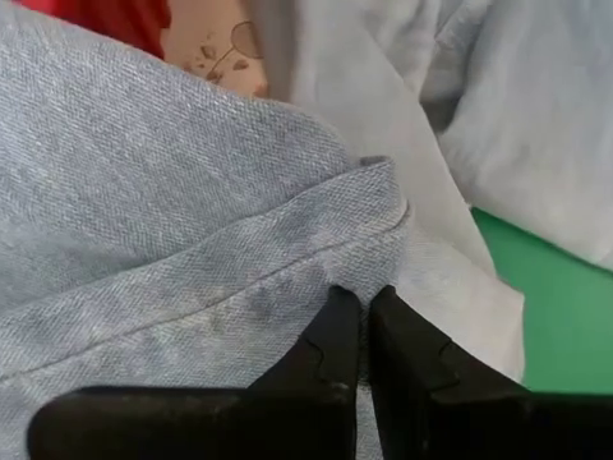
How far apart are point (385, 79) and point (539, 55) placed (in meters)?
0.132

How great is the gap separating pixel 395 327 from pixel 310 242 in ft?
0.123

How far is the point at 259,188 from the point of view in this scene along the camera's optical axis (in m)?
0.121

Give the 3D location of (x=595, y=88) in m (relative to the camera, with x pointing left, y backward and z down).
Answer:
(-0.221, -0.313, -0.108)

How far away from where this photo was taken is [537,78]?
306mm

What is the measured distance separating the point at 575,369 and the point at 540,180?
165 millimetres

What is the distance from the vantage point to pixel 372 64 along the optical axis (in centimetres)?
27.7

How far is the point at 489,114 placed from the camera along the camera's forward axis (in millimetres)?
296

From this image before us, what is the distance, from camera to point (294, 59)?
278 mm

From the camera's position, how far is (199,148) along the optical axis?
120 mm

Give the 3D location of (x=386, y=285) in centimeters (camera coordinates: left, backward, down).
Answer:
(-2.0, -10.4, 1.4)

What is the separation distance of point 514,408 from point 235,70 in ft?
1.024

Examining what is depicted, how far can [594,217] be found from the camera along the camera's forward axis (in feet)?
1.024

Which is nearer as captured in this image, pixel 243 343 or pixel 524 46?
pixel 243 343

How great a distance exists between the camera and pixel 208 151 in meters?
0.120

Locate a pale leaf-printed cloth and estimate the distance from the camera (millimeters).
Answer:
(219,53), 309 millimeters

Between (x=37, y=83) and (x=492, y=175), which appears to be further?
(x=492, y=175)

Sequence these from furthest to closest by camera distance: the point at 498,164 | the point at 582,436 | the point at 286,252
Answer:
the point at 498,164
the point at 286,252
the point at 582,436
